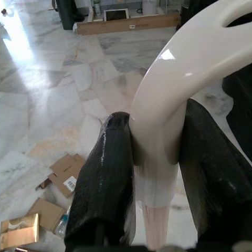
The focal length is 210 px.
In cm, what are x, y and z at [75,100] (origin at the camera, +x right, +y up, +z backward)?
(-29.3, 14.8, -125.0)

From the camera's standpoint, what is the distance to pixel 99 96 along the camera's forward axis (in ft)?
4.139

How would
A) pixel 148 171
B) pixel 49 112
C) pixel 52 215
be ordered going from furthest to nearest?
pixel 49 112 > pixel 52 215 > pixel 148 171

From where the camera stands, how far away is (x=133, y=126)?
7.5cm

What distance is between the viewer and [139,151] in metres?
0.080

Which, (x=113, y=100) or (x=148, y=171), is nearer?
(x=148, y=171)

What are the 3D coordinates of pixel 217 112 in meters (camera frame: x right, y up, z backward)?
(0.479, 0.074, -1.100)

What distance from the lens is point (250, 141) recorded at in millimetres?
873

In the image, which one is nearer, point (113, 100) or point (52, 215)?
point (52, 215)

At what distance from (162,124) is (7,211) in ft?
3.052

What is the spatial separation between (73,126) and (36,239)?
542mm

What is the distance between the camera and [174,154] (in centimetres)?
8.1

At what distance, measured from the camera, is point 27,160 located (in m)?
0.967

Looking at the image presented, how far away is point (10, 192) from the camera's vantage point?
2.832ft

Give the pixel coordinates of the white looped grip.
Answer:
[199,58]

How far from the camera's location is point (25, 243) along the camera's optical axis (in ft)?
2.304

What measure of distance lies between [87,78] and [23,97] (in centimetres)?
41.2

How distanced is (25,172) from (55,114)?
0.371m
